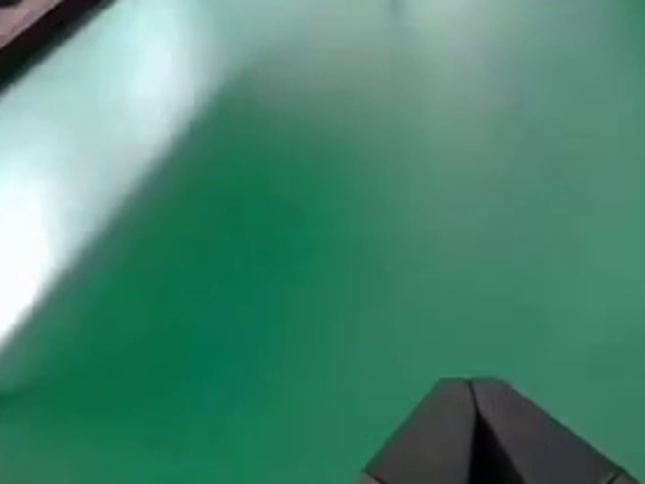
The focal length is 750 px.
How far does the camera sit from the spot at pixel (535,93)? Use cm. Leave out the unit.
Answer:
35
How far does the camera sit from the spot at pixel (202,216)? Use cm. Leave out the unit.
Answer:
35
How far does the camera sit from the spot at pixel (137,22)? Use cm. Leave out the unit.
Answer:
54
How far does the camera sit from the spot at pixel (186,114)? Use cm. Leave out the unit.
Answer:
43
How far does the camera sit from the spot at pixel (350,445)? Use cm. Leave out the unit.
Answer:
24
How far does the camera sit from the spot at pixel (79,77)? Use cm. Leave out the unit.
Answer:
50
